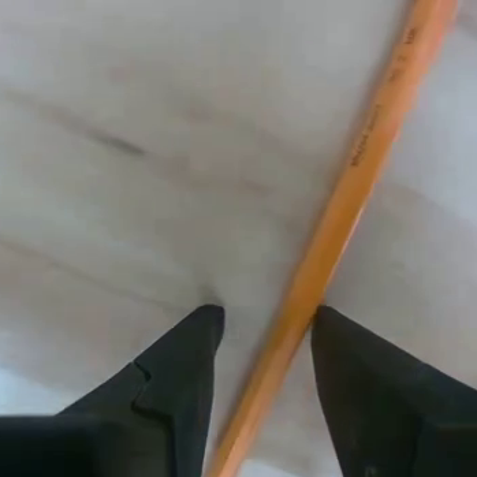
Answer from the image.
In the camera's picture, would you move the gripper up or down to point at the orange pencil? Format: JSON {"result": "up"}
How much lateral travel brings the tool tip in line with the orange pencil? I need it in centimetres. Format: JSON Positive means right. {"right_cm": 2.9}
